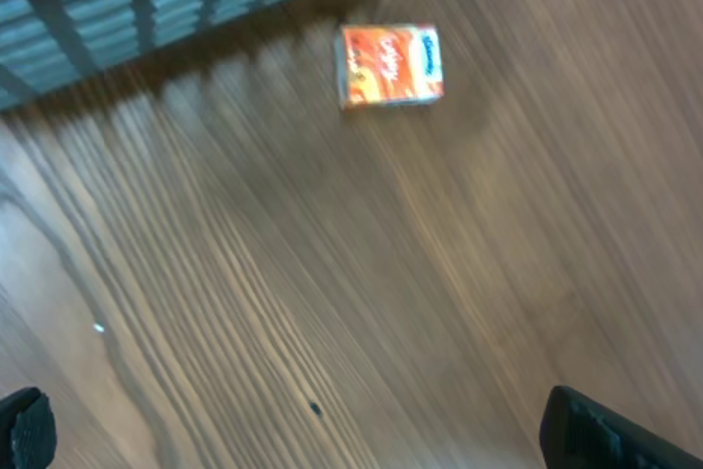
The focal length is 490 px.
length (the small orange box) = 7.6 cm
